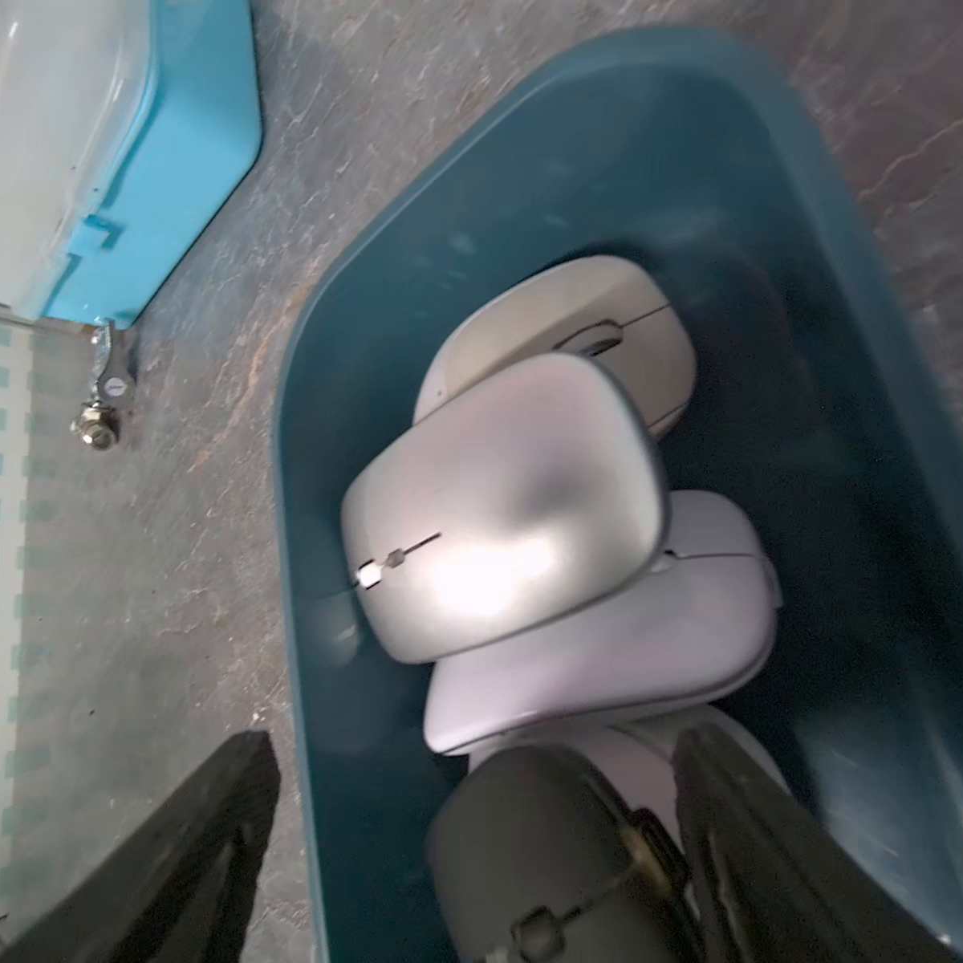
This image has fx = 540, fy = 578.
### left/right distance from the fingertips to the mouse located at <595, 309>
Approximately 0.033 m right.

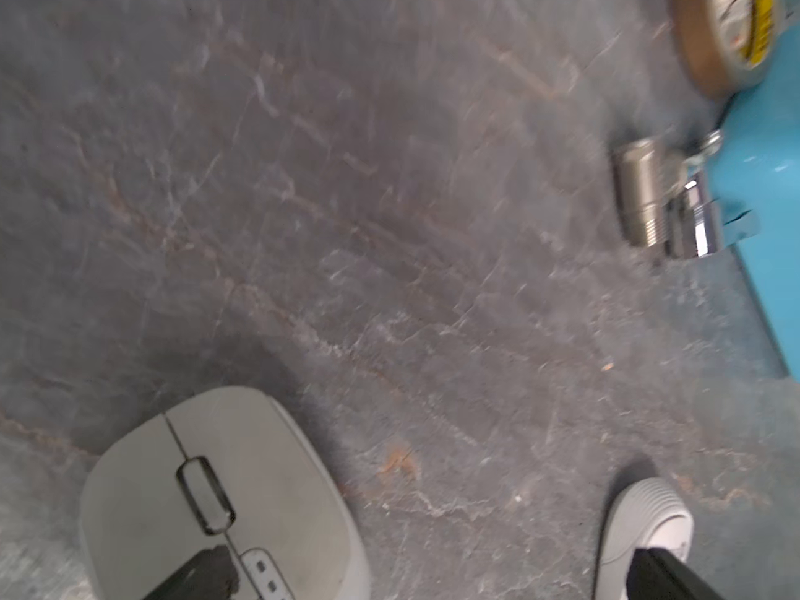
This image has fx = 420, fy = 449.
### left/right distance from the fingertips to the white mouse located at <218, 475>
Approximately 0.057 m left.

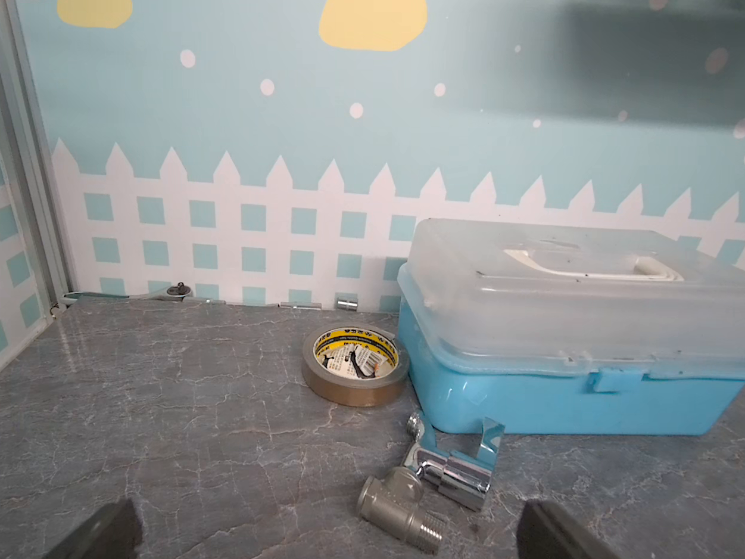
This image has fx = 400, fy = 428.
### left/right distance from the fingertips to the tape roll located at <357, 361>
Approximately 0.034 m right.

